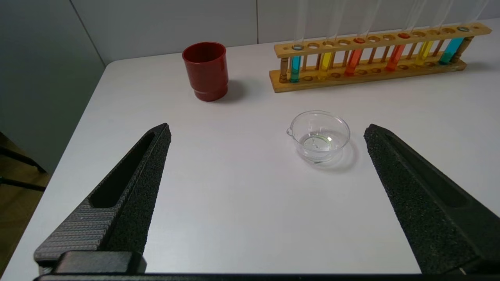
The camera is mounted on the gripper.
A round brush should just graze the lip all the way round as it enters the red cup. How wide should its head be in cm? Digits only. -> 7.7
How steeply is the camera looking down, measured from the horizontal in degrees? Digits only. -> 48
